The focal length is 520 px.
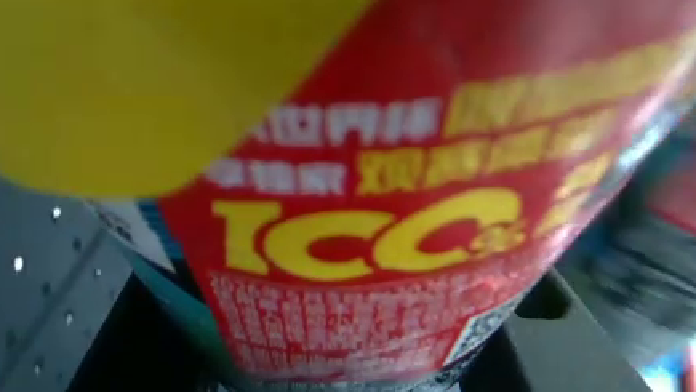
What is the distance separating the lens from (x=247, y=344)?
0.06 meters

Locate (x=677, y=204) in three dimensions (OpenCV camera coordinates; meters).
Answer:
(0.091, 0.002, 0.156)

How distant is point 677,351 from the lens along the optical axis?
204mm

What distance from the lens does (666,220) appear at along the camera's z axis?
16.2 cm

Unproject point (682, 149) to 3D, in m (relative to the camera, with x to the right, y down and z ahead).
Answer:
(0.087, -0.012, 0.147)

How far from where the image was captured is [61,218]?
227 millimetres

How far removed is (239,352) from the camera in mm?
63

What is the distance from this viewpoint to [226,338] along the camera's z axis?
0.198 feet

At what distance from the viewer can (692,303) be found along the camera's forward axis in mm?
179

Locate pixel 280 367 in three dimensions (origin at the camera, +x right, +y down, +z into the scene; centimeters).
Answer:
(-0.8, 2.1, 6.4)

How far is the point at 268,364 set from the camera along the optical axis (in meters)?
0.06

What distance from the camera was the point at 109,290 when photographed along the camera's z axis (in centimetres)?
27.5

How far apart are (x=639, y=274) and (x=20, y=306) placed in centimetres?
24.0
